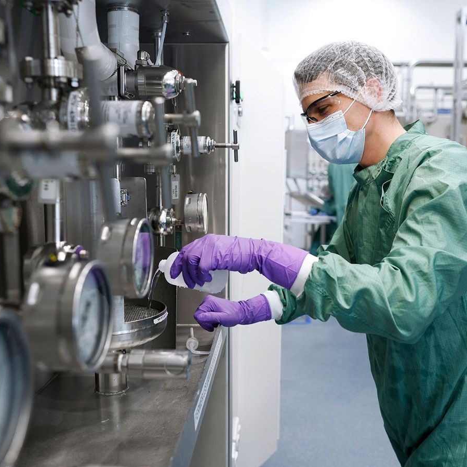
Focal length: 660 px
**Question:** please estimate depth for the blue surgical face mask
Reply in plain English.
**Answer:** In this image, the depth of the blue surgical face mask is roughly 115.8 cm.

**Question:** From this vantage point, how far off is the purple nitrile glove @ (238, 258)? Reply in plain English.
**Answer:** Judging by eye, the purple nitrile glove @ (238, 258) is 96.0 cm from the camera.

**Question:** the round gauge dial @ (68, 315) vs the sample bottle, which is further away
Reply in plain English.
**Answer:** Between the round gauge dial @ (68, 315) and the sample bottle, the more distant from the lens is the sample bottle.

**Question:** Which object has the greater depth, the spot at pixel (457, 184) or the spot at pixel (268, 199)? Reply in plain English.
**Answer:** Between the spot at pixel (457, 184) and the spot at pixel (268, 199), the more distant from the lens is the spot at pixel (268, 199).

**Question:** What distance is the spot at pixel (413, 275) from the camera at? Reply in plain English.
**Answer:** The distance from the camera to the spot at pixel (413, 275) is 86.6 cm.

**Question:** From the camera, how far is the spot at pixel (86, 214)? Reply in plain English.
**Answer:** The camera is separated from the spot at pixel (86, 214) by 89.6 cm.

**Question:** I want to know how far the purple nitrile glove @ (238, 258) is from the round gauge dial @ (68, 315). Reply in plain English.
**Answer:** Between the purple nitrile glove @ (238, 258) and the round gauge dial @ (68, 315), the distance is 38.3 cm.

